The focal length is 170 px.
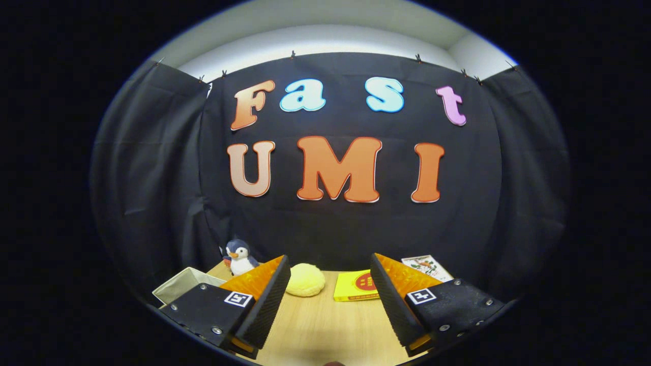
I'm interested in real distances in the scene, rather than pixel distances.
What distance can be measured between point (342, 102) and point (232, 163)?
0.67 metres

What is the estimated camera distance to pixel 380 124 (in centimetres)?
65.7

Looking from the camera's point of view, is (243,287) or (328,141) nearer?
(243,287)

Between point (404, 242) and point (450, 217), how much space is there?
0.929ft

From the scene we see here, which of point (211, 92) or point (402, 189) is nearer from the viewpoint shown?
point (402, 189)

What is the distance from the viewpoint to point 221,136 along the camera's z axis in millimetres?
809

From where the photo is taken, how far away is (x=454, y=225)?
665 millimetres

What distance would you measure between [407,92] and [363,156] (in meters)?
0.46

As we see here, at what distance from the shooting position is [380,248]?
729 millimetres

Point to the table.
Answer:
(326,325)

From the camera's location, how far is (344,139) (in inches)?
27.01

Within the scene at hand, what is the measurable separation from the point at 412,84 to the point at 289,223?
102.9cm

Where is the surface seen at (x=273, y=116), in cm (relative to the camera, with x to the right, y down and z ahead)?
(-28.4, -41.9, 72.9)

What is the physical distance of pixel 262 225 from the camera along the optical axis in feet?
2.67

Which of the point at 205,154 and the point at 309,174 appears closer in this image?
the point at 309,174

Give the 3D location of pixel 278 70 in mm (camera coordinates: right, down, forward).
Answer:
(-299, -799, 697)

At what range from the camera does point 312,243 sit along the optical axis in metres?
0.78

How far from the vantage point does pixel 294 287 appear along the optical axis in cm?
47.9
